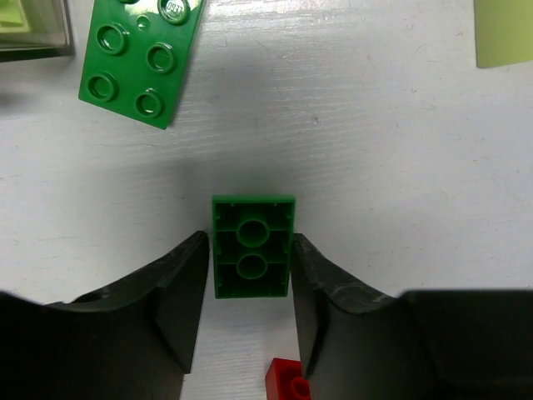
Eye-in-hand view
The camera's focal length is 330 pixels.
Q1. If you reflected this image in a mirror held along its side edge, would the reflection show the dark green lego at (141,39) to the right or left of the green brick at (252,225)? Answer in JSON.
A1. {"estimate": "right"}

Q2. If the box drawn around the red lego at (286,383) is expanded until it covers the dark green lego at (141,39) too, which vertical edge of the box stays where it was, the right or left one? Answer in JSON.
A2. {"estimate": "right"}

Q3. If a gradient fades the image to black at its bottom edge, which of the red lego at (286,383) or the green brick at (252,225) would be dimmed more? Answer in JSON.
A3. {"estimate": "the red lego"}

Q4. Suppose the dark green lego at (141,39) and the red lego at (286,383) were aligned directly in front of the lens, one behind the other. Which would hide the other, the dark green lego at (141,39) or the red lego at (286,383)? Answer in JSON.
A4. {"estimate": "the dark green lego"}

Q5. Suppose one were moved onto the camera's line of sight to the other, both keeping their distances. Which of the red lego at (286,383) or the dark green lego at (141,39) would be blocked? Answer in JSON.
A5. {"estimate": "the red lego"}

